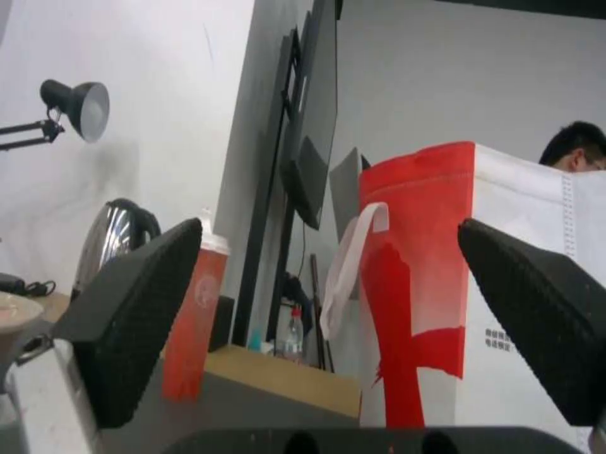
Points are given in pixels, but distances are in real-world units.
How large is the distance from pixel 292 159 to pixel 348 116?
210.9 cm

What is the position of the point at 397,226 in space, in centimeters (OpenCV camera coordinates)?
(9.3, 0.0, 31.1)

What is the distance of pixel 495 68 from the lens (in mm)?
2601

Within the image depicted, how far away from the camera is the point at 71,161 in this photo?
974 mm

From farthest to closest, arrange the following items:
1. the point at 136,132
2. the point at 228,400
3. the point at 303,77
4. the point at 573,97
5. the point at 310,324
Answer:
1. the point at 573,97
2. the point at 310,324
3. the point at 136,132
4. the point at 303,77
5. the point at 228,400

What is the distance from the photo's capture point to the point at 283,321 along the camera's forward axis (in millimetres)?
1678

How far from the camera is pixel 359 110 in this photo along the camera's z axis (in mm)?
2741

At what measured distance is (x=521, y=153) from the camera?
8.260 ft

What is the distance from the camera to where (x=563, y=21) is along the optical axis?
2552mm

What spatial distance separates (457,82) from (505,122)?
45.7 cm

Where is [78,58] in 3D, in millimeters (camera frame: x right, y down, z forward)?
(-739, -409, 990)

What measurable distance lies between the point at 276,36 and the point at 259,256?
63.3 centimetres

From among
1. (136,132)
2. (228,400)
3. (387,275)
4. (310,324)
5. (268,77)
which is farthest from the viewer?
(310,324)

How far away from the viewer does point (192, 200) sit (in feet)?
2.962

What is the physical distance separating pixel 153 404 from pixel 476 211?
0.448m

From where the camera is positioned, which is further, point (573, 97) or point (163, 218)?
point (573, 97)

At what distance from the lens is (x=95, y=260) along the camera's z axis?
0.769 metres

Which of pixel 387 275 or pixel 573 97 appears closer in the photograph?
pixel 387 275

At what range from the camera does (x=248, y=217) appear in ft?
3.726

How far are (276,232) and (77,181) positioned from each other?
2.341ft

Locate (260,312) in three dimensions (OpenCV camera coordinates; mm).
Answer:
(-185, 267, 1263)

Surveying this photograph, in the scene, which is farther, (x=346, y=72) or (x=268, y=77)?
(x=346, y=72)

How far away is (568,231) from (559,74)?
10.131ft
